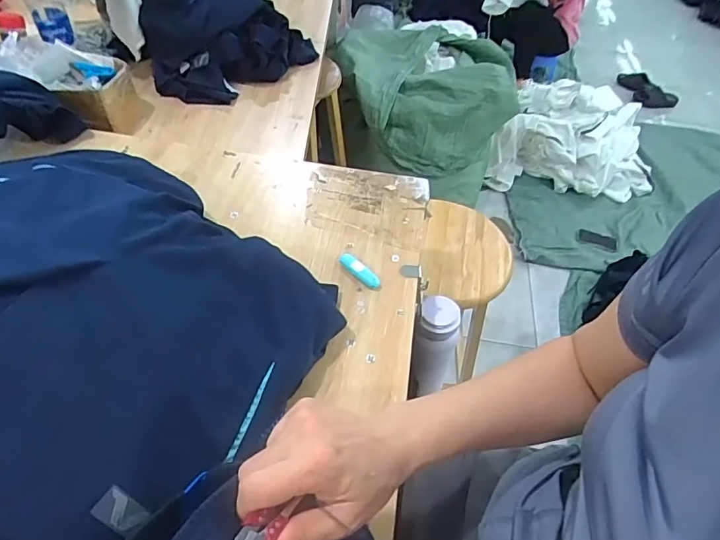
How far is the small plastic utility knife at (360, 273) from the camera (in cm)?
66.9
